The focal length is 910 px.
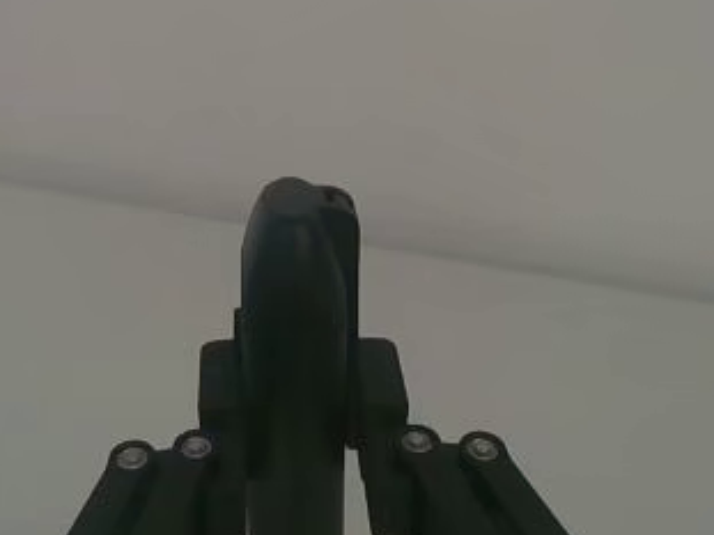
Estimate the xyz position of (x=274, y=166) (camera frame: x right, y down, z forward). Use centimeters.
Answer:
(-5.1, -6.2, 54.6)

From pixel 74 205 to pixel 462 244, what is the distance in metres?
0.241

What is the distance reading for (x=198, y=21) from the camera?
507 millimetres

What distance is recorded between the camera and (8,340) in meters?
0.423

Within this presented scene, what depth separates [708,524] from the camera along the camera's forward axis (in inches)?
14.36

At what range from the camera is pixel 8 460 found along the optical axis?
35.4 centimetres

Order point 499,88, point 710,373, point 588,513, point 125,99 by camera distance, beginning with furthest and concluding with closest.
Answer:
point 125,99
point 499,88
point 710,373
point 588,513

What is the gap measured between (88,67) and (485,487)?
1.511 ft

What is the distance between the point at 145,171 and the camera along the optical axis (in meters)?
0.566

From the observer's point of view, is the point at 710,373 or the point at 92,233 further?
the point at 92,233

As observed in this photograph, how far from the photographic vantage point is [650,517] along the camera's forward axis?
365mm

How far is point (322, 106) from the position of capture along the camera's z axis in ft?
1.702

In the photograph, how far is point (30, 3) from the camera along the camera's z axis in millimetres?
522

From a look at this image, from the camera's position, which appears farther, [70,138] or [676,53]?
[70,138]

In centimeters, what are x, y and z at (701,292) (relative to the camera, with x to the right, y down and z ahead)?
(19.0, 1.3, 52.7)

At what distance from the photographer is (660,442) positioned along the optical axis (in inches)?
15.86

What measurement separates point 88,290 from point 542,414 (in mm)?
234

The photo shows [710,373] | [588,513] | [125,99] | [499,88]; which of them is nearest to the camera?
[588,513]

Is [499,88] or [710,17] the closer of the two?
[710,17]

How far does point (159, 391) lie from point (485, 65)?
24.3 cm

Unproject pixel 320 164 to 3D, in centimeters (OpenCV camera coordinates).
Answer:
(-2.3, -6.2, 53.9)

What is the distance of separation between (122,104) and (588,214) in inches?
11.19

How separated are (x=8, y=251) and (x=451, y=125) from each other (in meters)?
0.261
